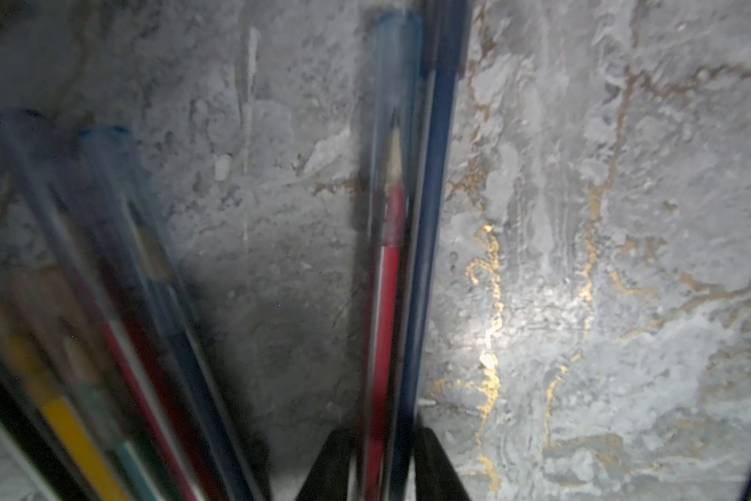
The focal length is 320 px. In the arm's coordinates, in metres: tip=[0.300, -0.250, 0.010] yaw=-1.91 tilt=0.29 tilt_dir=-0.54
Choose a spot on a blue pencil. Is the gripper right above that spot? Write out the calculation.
Blue pencil: at (428, 247)
Spot straight below the gripper: (384, 449)
Offset right in the image ~ 0.012 m
Offset up in the image ~ 0.057 m
Image right, in the arm's axes = (cos(yaw), sin(yaw)) = (cos(-1.91), sin(-1.91)) = (-0.333, -0.943)
Image up, in the arm's axes = (-sin(yaw), cos(yaw)) = (0.943, -0.333)
Move = offset right * image right + offset up * image up = 0.012 * (-0.333, -0.943) + 0.057 * (0.943, -0.333) = (0.050, -0.030) m
New position = tip + move = (0.300, -0.250) + (0.050, -0.030) = (0.350, -0.280) m
Length of the move = sqrt(0.050**2 + (-0.030)**2) = 0.058 m
Lined up (within 0.02 m)? 0.058 >= 0.02, so no
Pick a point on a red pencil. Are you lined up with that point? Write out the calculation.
Red pencil: at (386, 276)
Spot straight below the gripper: (384, 449)
Offset right in the image ~ 0.001 m
Offset up in the image ~ 0.051 m
Image right, in the arm's axes = (cos(yaw), sin(yaw)) = (cos(-1.91), sin(-1.91)) = (-0.333, -0.943)
Image up, in the arm's axes = (-sin(yaw), cos(yaw)) = (0.943, -0.333)
Move = offset right * image right + offset up * image up = 0.001 * (-0.333, -0.943) + 0.051 * (0.943, -0.333) = (0.048, -0.018) m
New position = tip + move = (0.300, -0.250) + (0.048, -0.018) = (0.348, -0.268) m
Length of the move = sqrt(0.048**2 + (-0.018)**2) = 0.051 m
Lined up (within 0.02 m)? 0.051 >= 0.02, so no
